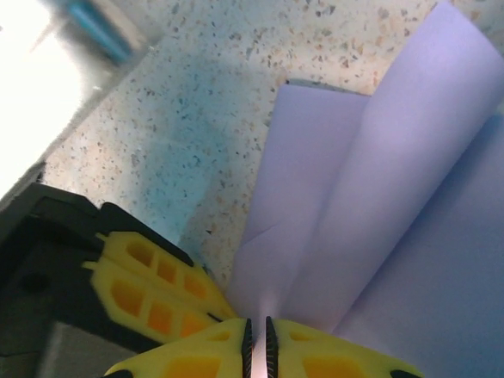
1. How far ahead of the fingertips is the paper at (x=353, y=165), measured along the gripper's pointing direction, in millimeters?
about 18 millimeters
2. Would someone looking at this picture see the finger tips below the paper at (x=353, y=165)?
yes
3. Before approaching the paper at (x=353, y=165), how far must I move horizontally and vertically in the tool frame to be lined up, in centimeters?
right by 2.5 centimeters, up by 4.3 centimeters
